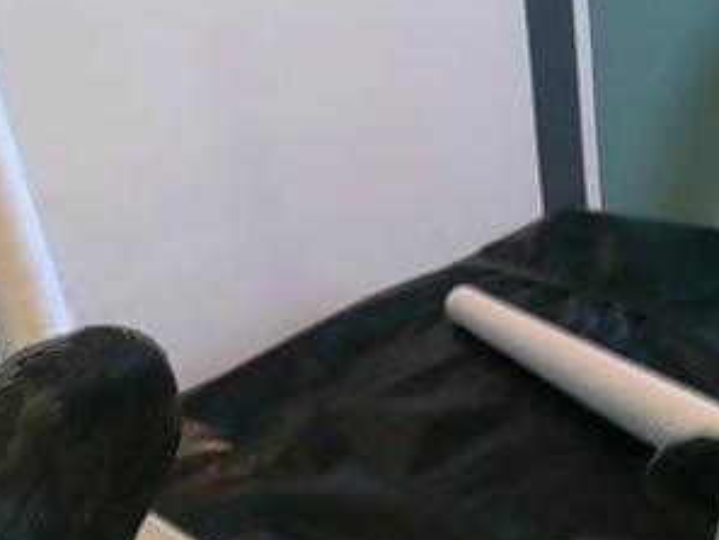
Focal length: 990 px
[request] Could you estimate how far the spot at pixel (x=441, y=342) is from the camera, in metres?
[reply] About 0.669 metres.
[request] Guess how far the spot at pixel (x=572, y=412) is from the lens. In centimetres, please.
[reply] Roughly 54.2 centimetres.
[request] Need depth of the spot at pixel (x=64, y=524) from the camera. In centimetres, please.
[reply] Roughly 7.3 centimetres.
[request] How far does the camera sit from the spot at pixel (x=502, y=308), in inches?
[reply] Estimated at 24.4 inches.
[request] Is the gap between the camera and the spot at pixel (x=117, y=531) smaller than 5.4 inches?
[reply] Yes
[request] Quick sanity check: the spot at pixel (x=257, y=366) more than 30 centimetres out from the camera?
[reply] Yes
